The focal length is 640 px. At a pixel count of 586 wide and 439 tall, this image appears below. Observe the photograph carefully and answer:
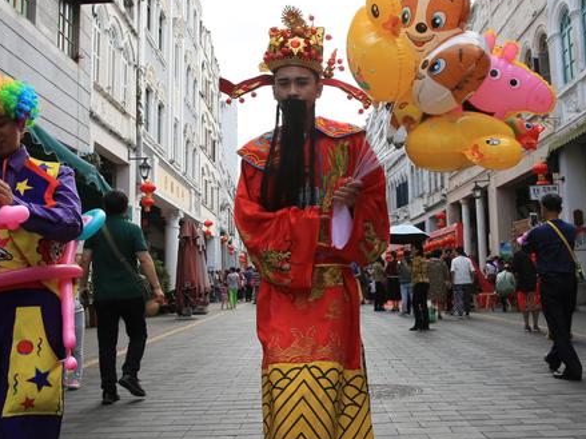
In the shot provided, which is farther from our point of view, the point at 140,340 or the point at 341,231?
the point at 140,340

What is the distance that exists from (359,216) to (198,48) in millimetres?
34320

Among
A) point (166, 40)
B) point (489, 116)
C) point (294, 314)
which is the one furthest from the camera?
point (166, 40)

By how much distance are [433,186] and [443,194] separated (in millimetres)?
2460

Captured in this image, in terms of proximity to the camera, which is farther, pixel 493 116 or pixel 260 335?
pixel 493 116

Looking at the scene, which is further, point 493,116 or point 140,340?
point 493,116

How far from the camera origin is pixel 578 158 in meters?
17.0

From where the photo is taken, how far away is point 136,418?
532 cm

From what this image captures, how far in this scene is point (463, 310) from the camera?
55.4 feet

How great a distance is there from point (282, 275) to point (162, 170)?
74.9 feet

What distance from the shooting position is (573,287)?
6.71 meters

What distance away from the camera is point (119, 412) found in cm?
556

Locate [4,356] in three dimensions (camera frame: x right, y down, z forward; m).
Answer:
(-1.05, 0.50, 2.40)

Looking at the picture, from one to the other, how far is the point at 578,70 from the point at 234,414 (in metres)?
14.6

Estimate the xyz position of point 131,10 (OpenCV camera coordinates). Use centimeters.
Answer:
(-518, -675, 2085)

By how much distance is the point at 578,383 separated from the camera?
241 inches

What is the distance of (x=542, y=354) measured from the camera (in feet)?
27.7

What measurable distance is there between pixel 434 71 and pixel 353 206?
3908 mm

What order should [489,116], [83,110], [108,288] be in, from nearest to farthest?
[108,288]
[489,116]
[83,110]

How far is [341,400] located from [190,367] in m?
5.67

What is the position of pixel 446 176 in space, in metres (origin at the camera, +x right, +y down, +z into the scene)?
(7.56, -2.10, 31.04)

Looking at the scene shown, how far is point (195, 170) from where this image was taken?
3443 cm

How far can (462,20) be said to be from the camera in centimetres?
702
